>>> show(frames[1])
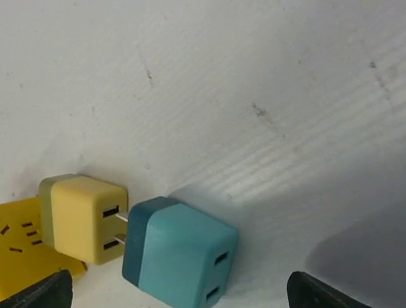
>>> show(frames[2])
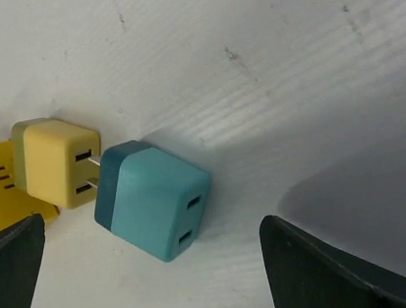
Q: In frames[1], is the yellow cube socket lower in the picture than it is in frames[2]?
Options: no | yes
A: yes
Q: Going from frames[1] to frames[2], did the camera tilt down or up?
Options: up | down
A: down
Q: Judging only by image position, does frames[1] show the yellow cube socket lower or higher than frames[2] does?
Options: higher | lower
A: lower
